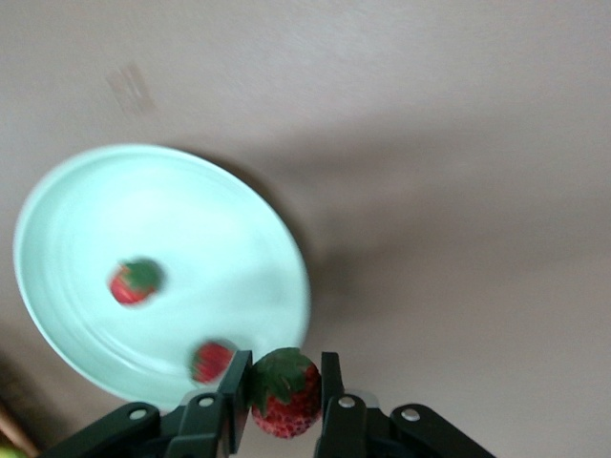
whats closer to the camera the small red strawberry at (x=284, y=404) or the plate at (x=115, y=205) small red strawberry
At what distance from the camera does the surface at (x=195, y=100) appear in centimeters? Leave out the unit. 22.9
So how far is the plate at (x=115, y=205) from the small red strawberry at (x=284, y=404) in centimeters? Leave out the unit. 18.8
what is distance of the surface at (x=394, y=304) to the camera
[centimeters] Leave out the unit. 26.6
Let me check the distance from the surface at (x=195, y=100) to the surface at (x=513, y=363). [centimeters] Leave out the unit. 29.2
Camera-to-surface at (x=78, y=260) range in centimeters? Leave out the unit. 26.5
So how far away from us is the surface at (x=513, y=363) in this picture in centimeters? Leave out the unit. 27.6
